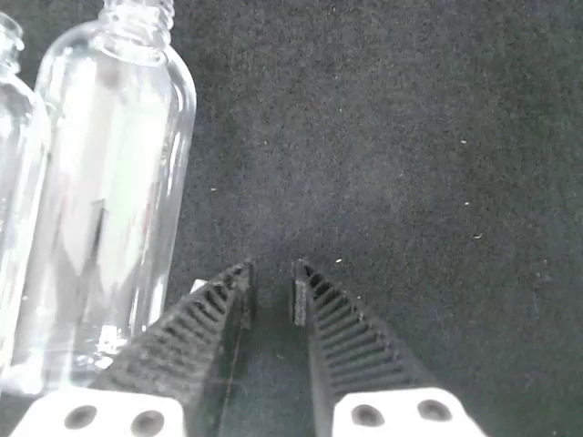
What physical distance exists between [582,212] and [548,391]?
6.3 centimetres

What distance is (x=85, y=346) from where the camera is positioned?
0.111m

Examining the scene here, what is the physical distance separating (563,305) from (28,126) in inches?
7.03

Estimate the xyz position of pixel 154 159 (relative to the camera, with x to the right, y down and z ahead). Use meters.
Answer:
(-0.040, -0.016, 0.124)

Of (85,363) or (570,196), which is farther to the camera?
(570,196)

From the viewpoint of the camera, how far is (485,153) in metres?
0.144

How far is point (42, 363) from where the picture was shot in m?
0.108

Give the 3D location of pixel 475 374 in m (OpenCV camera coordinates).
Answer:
(0.063, 0.054, 0.139)

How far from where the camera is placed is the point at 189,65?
0.141 metres

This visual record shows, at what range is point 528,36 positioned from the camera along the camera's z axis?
147 mm

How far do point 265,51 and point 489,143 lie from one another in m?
0.084

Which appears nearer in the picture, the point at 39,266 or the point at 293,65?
the point at 39,266

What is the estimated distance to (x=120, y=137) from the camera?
120mm

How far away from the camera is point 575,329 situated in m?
0.142

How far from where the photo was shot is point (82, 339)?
4.37 inches

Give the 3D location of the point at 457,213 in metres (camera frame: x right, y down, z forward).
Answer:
(0.059, 0.000, 0.142)

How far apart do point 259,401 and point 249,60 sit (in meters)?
0.114

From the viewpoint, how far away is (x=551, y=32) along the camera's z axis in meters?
0.148

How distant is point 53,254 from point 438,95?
0.131m

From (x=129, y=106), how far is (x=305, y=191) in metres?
0.060
